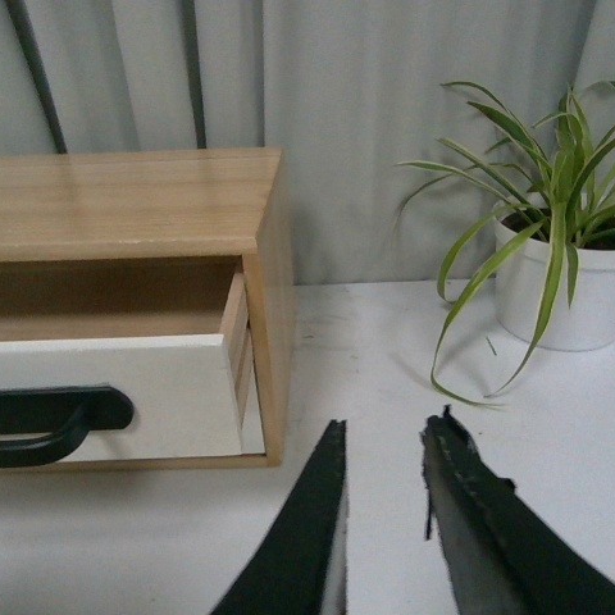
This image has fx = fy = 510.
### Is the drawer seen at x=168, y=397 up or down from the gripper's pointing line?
down

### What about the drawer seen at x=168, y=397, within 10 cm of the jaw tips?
no

